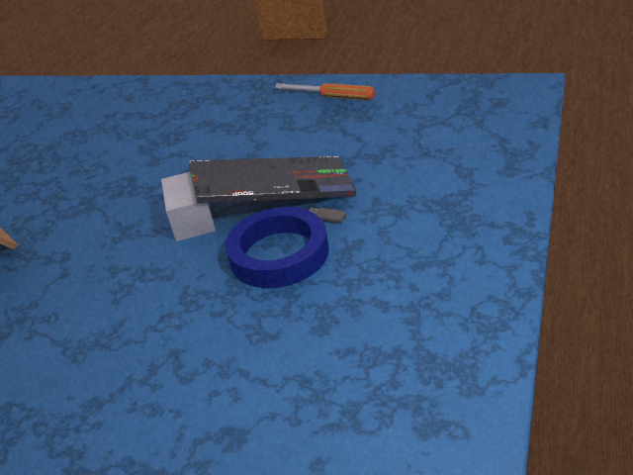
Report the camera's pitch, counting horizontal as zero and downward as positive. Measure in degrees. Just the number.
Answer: 37
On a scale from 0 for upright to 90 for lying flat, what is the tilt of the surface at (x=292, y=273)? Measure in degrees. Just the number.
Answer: 0
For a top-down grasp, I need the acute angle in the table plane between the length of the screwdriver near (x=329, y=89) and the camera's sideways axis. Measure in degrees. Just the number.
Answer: 25
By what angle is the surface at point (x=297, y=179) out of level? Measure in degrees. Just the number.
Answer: 14
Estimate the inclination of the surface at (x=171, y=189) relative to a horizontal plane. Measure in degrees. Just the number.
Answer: 0
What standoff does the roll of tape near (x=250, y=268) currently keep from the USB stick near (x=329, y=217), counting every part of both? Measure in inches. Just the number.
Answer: 0.5
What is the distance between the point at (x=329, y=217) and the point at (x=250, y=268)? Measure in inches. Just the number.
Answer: 4.9
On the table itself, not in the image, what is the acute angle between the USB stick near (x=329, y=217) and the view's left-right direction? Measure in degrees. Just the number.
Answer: 26
